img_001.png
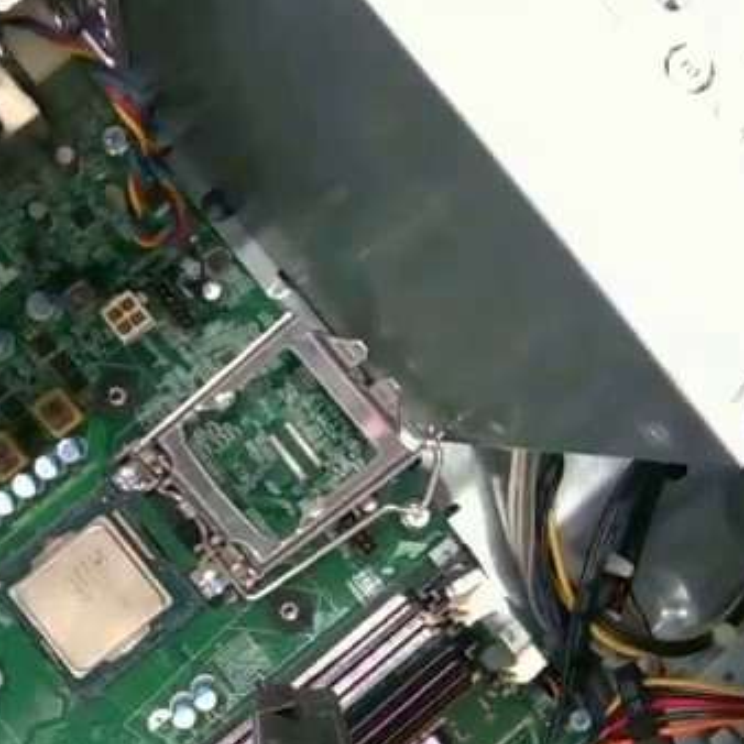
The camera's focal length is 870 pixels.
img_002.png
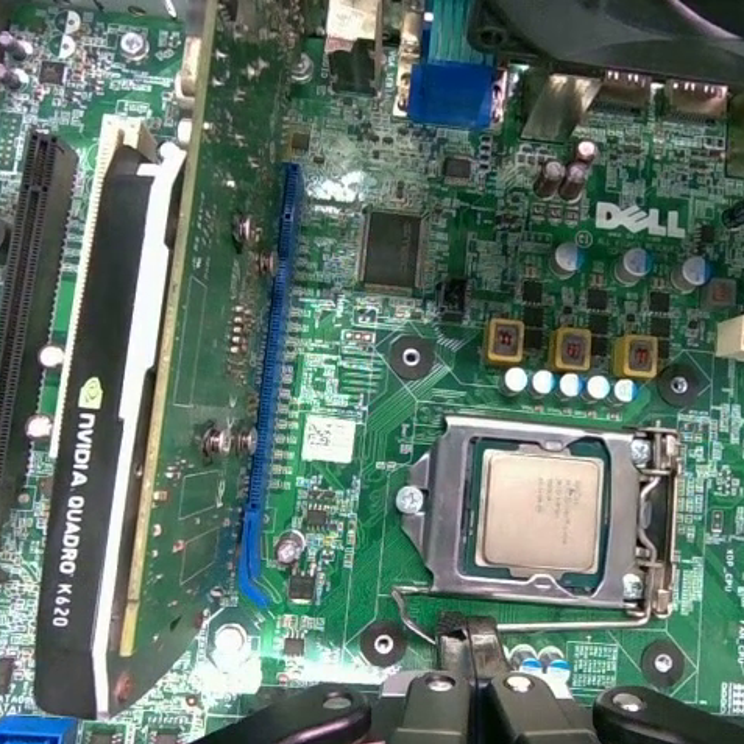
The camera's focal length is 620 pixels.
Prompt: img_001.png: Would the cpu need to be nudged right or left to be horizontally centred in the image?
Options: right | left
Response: right

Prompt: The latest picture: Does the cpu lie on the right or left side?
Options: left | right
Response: right

